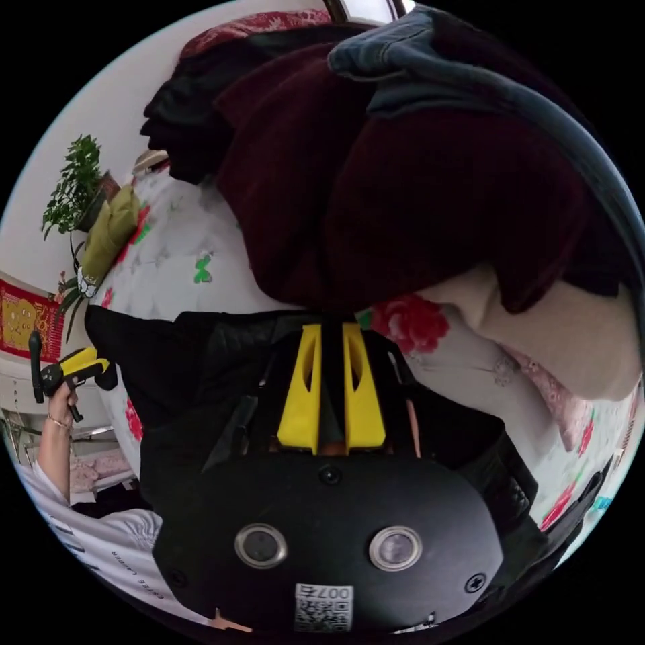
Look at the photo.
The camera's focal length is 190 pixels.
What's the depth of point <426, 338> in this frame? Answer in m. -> 0.174
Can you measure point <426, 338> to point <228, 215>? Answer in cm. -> 34.3
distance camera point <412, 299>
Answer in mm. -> 182
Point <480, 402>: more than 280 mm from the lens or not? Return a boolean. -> False
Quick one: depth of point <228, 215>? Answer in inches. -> 10.2
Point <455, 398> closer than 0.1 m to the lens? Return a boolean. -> False
